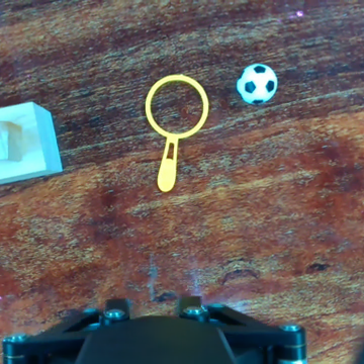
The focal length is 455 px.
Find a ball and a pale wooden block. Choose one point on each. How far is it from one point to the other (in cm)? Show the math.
Ball: pixel (258, 83), depth: about 38.9 cm
Pale wooden block: pixel (12, 143), depth: about 35.1 cm
Offset across the image: about 20.5 cm
Depth offset = 38.9 - 35.1 = 3.8 cm
Straight-line distance = sqrt(offset across the image^2 + depth offset^2) = sqrt(20.5^2 + 3.8^2) = 20.8 cm
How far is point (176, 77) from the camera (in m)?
0.418
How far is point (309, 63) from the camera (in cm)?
42.0
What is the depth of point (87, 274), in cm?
42.9
